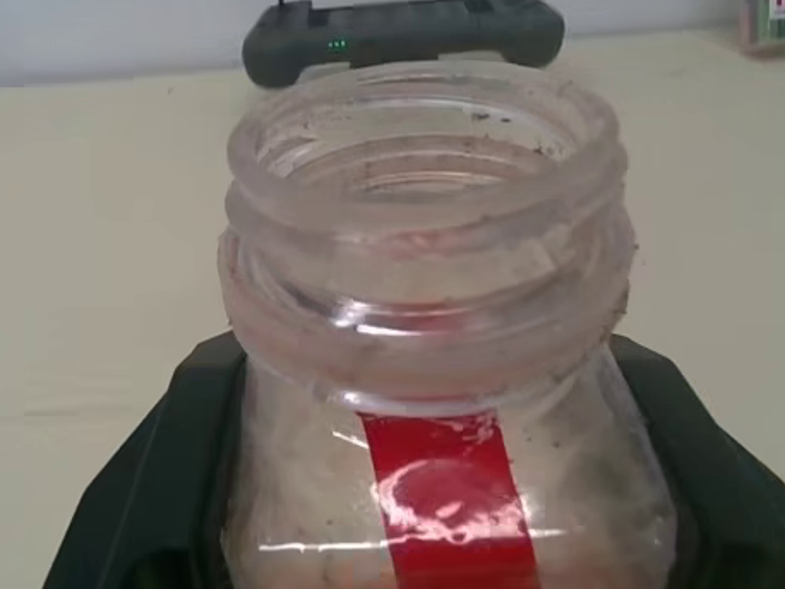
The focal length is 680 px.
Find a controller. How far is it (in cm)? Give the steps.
Location: (508, 21)
Endpoints: (247, 36), (557, 12)
Size in pixels = √((557 − 247)² + (36 − 12)²) = 311 px
True size ≈ 20.8 cm
Depth = focal length × true size ÷ size in pixels = 680 × 20.8 ÷ 311 = 45.5 cm
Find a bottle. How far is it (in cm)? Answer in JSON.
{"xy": [492, 471], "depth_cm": 6.4}
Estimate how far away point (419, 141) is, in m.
0.082
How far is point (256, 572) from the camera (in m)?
0.063
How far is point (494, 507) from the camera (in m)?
0.062
